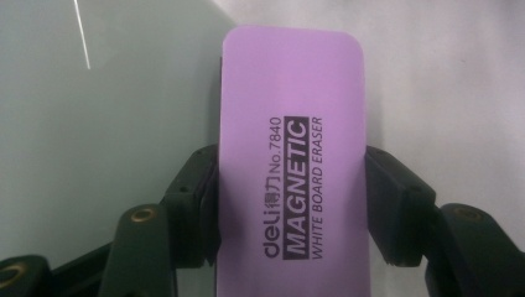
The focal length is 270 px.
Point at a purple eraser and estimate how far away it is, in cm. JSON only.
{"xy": [294, 250], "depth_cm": 7.6}
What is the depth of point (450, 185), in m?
0.132
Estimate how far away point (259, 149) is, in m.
0.079
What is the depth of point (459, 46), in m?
0.150
